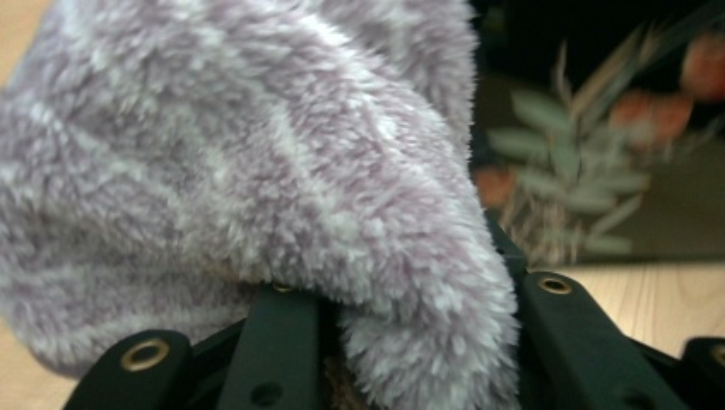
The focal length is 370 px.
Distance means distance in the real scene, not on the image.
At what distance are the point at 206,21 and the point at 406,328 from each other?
0.203 ft

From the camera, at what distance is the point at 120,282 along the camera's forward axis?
83 millimetres

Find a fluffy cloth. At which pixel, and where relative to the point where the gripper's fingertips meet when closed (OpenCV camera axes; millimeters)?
(257, 171), offset (-29, -14, -46)

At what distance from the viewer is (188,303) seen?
0.286ft

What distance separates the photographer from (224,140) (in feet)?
0.228

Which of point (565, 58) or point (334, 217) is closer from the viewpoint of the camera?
point (334, 217)

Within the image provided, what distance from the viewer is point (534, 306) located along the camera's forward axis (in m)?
0.062

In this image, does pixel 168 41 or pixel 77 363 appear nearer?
pixel 168 41

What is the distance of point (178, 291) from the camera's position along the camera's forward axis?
8.5 centimetres

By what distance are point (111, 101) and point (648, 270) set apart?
0.608ft

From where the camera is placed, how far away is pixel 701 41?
79 millimetres

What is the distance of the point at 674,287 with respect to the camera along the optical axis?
145 mm

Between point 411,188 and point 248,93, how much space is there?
3.4 cm

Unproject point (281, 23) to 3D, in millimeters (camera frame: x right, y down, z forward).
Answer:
(-14, -32, 65)

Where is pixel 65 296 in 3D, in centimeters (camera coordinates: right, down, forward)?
(-6.6, 2.0, 8.2)

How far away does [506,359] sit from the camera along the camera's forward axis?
0.205ft

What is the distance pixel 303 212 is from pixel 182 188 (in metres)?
0.027
